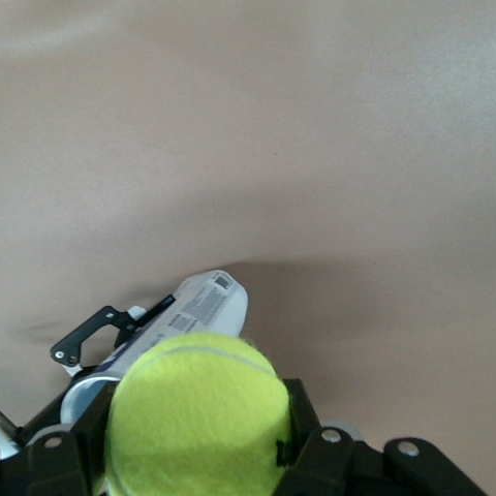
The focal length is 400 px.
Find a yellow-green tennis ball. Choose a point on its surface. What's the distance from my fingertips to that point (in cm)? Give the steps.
Where the fingertips would meet: pixel (203, 395), depth ≈ 16.4 cm
Yellow-green tennis ball: pixel (198, 421), depth ≈ 11.3 cm
Ahead = object depth - fingertip depth = 11.3 - 16.4 = -5.1 cm
Right of the fingertips ≈ 0.2 cm
Down from the fingertips ≈ -1.1 cm
Distance = √(ahead² + right² + down²) = √((-5.1)² + 0.2² + (-1.1)²) = 5.2 cm
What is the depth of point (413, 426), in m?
0.417
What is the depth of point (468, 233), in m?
0.358
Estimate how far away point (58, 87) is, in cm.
42.3
